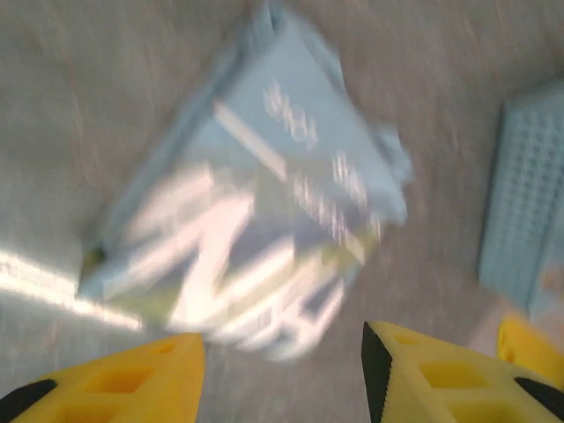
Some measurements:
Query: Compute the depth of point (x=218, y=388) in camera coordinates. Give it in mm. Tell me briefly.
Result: I'd estimate 333 mm.
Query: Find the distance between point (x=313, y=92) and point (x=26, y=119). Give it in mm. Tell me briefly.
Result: About 168 mm, straight-line.
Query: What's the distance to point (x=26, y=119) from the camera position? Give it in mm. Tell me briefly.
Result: 185 mm, roughly.
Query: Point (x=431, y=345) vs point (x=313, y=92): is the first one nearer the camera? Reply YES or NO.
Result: YES
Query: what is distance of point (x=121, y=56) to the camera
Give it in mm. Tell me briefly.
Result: Point (x=121, y=56) sits about 197 mm away.
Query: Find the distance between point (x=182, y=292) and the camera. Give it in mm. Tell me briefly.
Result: Roughly 229 mm.
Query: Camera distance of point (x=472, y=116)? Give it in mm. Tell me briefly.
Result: Somewhere near 383 mm.
